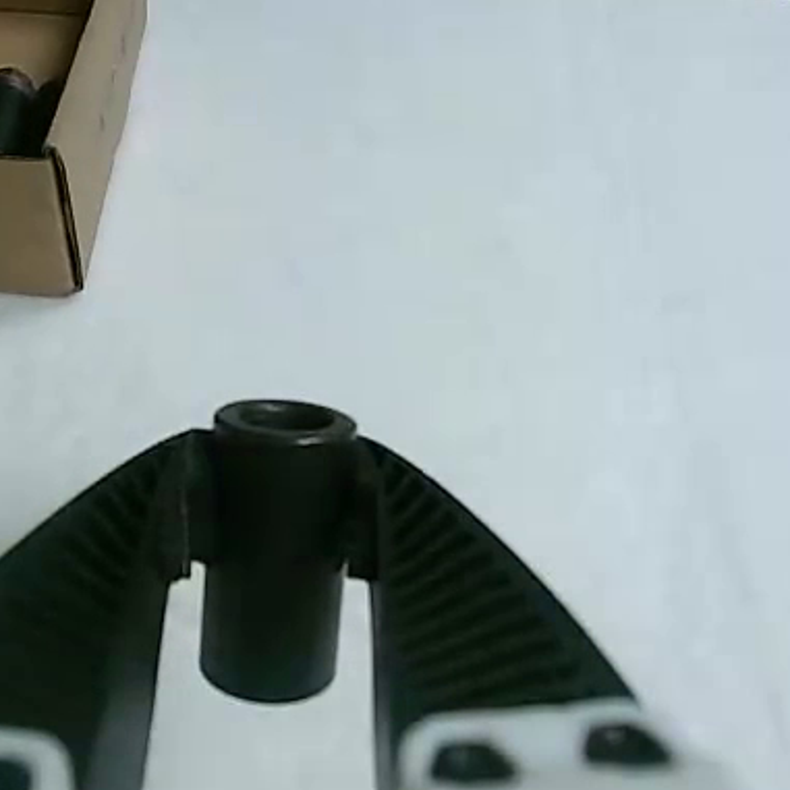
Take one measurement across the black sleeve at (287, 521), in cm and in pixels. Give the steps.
Physical size ~ 4.1 cm
Opposite edges: (287, 401), (287, 701)
Apparent size = 701 - 401 = 300 px
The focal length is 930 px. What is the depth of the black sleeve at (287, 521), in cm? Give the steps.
Depth = focal length * physical size / apparent size = 930 * 4.1 / 300 = 12.7 cm
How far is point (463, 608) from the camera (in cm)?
9.3
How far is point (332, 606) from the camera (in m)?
0.129
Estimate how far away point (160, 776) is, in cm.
18.8
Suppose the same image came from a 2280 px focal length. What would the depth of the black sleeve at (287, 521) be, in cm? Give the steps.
Depth = focal length * physical size / apparent size = 2280 * 4.1 / 300 = 31.2 cm
